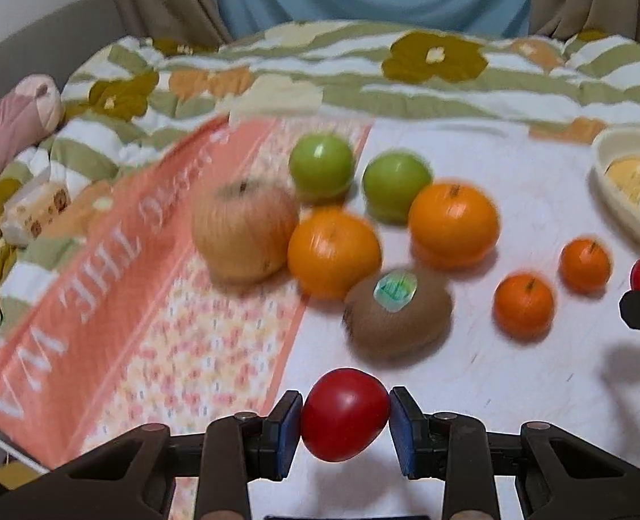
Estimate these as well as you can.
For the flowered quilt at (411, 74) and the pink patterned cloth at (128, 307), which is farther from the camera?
flowered quilt
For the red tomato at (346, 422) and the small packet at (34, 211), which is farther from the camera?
small packet
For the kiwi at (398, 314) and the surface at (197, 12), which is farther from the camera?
surface at (197, 12)
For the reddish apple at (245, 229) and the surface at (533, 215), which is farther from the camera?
surface at (533, 215)
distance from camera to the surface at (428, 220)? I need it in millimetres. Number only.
258
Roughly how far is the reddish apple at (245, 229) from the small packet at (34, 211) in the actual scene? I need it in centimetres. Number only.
65.6
